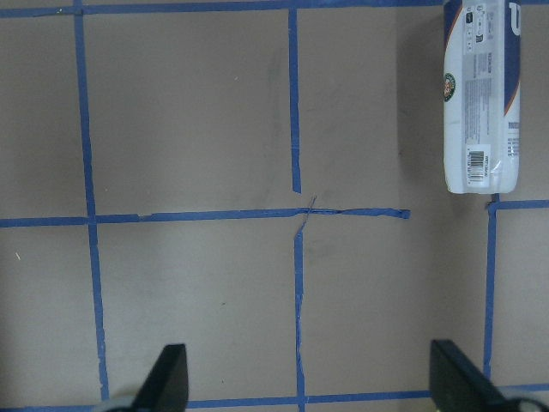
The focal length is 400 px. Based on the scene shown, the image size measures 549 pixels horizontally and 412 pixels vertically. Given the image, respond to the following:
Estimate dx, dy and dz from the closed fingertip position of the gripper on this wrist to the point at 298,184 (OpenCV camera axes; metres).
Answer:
(0.014, -0.084, 0.314)

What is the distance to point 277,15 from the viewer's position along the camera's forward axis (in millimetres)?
452

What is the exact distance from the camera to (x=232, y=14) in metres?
0.451

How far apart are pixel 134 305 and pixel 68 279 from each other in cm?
8.4

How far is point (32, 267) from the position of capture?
47.6cm

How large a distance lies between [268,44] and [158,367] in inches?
16.01

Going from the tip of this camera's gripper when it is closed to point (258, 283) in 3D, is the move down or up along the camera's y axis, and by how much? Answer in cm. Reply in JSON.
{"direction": "down", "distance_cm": 3.5}

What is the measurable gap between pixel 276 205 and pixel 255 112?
112mm

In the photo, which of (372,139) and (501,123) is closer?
(501,123)

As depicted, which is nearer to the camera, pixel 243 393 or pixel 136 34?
pixel 136 34

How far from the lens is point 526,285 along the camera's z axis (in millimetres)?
494

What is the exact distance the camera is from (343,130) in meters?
0.469

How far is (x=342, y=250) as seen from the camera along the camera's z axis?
0.484 m

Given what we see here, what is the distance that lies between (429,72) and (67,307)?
1.690 ft

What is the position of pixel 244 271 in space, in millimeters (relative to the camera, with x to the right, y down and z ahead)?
(-37, 78, 483)

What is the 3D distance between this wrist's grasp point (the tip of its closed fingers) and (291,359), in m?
0.361

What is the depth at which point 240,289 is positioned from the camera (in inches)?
19.13

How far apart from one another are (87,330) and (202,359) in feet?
0.471

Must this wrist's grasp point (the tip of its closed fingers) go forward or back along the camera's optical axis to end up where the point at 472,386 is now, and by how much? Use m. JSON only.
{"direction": "back", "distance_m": 0.047}

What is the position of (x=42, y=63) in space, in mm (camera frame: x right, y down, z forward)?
(-265, -164, 451)

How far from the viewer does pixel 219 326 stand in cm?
49.0

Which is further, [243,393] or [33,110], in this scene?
[243,393]

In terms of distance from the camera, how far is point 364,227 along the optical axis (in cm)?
48.2

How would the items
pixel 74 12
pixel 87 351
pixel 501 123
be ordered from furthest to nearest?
pixel 87 351 → pixel 74 12 → pixel 501 123

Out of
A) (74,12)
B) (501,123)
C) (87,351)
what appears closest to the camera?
(501,123)

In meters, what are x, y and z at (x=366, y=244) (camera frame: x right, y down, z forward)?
(0.110, 0.045, 0.484)

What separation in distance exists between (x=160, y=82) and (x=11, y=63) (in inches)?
6.69
